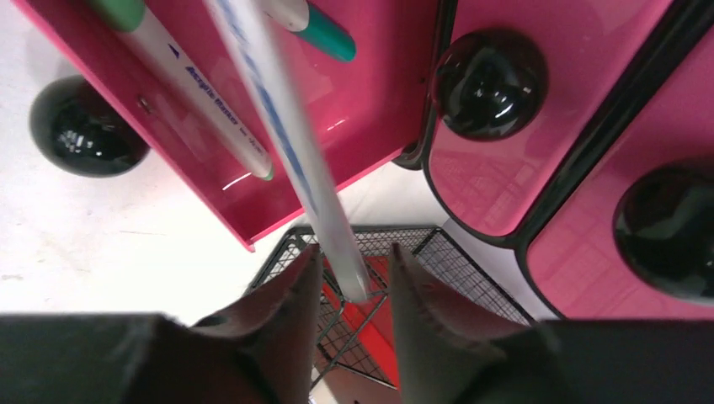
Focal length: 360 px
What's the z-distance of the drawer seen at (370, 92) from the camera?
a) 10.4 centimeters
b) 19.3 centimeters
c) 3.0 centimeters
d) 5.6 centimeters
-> b
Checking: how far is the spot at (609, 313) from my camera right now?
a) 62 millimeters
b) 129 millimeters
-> b
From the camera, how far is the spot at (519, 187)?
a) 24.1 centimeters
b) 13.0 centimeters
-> b
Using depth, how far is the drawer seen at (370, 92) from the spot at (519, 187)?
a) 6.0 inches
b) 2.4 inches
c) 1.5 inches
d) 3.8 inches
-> d
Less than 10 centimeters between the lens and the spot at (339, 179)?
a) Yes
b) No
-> b
